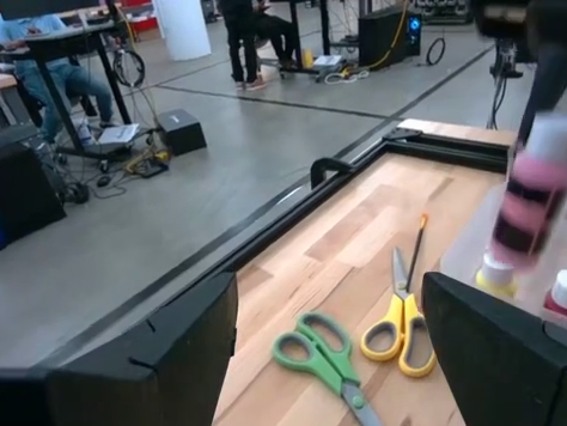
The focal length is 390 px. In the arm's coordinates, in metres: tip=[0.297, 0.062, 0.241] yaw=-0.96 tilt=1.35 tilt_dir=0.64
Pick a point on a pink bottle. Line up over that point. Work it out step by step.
Pink bottle: at (535, 198)
Going straight down, the gripper lands: below the image
Gap right in the image ≈ 0.128 m
Gap up in the image ≈ 0.120 m
Image right, in the arm's axes = (cos(yaw), sin(yaw)) = (cos(-0.96), sin(-0.96)) = (0.574, -0.819)
Image up, in the arm's axes = (-sin(yaw), cos(yaw)) = (0.819, 0.574)
Move = gap right × image right + gap up × image up = 0.128 × (0.574, -0.819) + 0.120 × (0.819, 0.574) = (0.172, -0.036) m
New position = tip + move = (0.297, 0.062) + (0.172, -0.036) = (0.469, 0.026) m
Length of the move = √(0.172² + (-0.036)²) = 0.176 m
Already lined up (within 0.02 m)? 0.176 ≥ 0.02, so no
